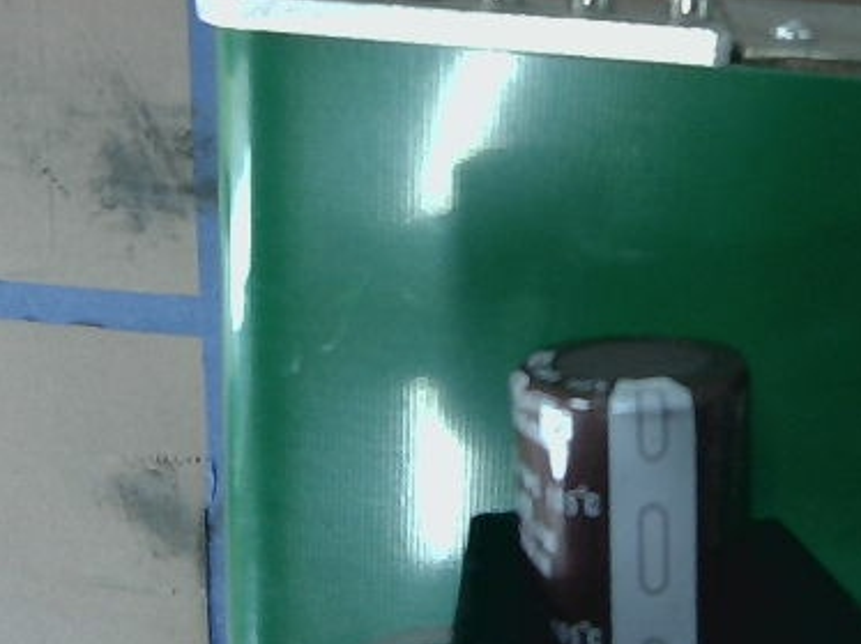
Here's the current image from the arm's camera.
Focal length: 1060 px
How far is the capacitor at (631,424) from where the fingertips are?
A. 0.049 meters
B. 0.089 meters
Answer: A. 0.049 meters
